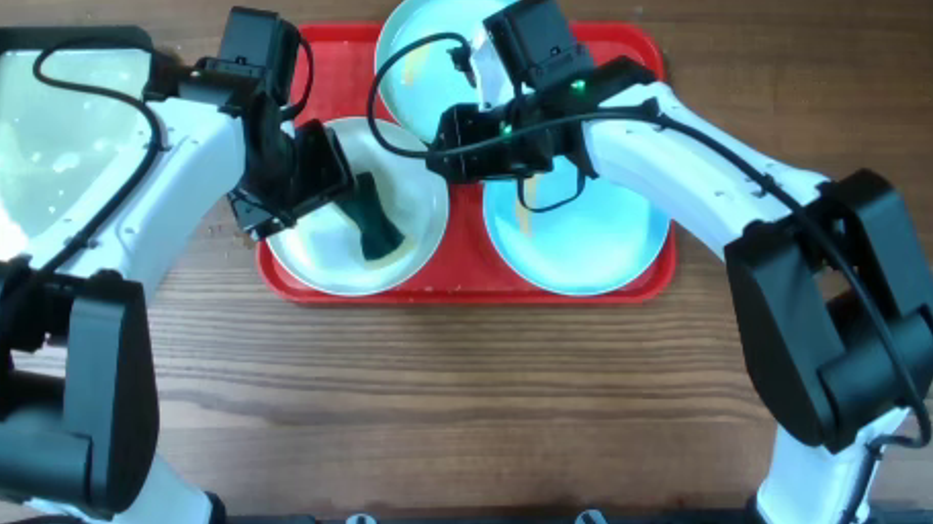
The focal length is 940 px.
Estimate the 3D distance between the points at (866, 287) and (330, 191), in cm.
42.9
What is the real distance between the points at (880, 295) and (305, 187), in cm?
45.3
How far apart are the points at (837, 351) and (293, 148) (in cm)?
44.2
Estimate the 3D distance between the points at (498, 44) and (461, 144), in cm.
9.8
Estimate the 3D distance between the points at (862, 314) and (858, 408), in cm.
5.0
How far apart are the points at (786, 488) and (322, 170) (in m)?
0.430
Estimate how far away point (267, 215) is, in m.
0.788
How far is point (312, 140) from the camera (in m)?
0.797
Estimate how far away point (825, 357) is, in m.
0.478
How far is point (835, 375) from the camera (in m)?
0.483
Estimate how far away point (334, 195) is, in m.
0.801
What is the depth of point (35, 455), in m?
0.451
